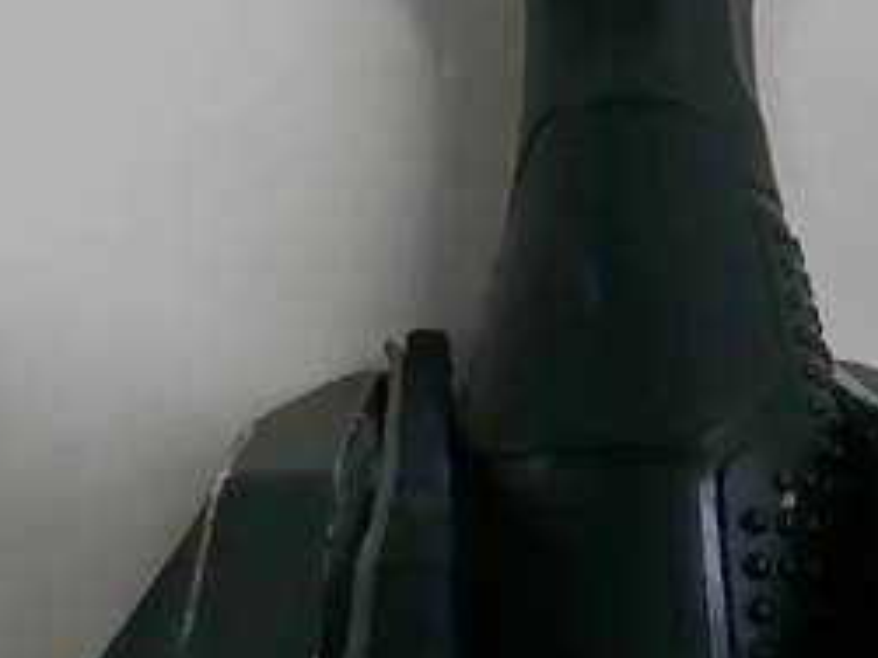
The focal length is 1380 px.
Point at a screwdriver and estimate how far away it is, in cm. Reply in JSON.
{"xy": [645, 400], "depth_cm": 7.8}
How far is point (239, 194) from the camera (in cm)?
10.8
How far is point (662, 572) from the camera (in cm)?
7.5
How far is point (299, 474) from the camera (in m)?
0.07
